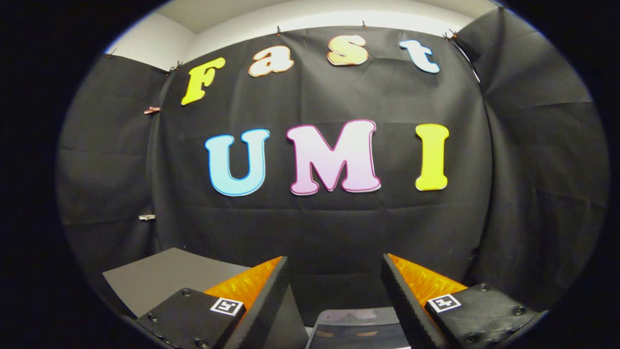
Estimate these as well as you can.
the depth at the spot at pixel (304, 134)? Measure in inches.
About 30.5 inches.
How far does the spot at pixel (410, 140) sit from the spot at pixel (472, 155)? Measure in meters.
About 0.324 meters.
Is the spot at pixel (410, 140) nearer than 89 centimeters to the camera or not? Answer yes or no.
Yes.
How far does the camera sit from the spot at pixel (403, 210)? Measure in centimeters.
About 69.0 centimeters.
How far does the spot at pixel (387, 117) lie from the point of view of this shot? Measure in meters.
About 0.711 meters.
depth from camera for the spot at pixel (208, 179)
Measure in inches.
About 33.1 inches.
